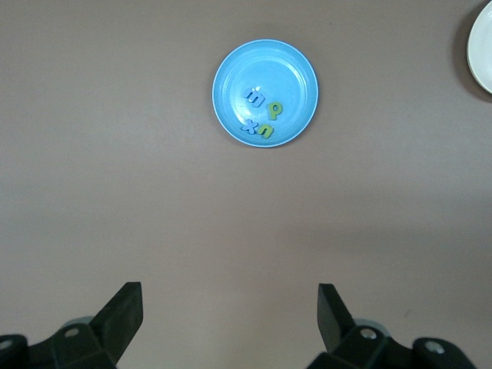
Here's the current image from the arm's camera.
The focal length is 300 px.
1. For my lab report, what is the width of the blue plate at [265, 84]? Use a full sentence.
Width-wise, the blue plate at [265, 84] comes in at 19.9 centimeters.
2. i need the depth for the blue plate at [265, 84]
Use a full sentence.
The z-distance from the camera to the blue plate at [265, 84] is 57.3 centimeters.
